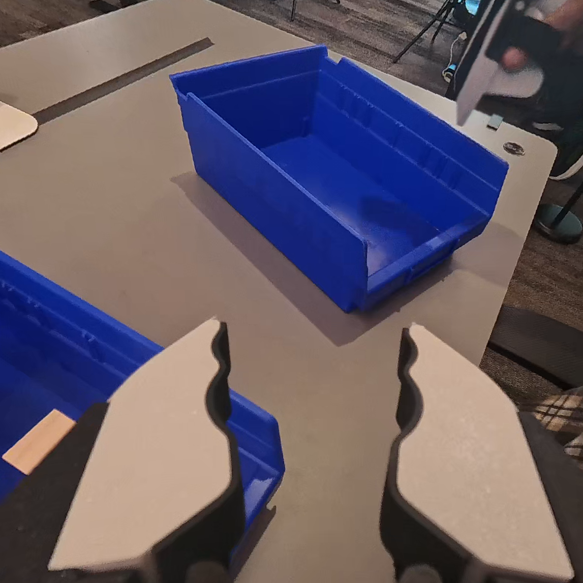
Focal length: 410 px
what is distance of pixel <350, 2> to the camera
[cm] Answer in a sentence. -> The distance between the lens and pixel <350, 2> is 332.6 centimetres.
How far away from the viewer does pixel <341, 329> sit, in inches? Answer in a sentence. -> From the viewpoint of this photo, pixel <341, 329> is 15.4 inches away.
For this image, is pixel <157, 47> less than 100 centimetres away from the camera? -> Yes.
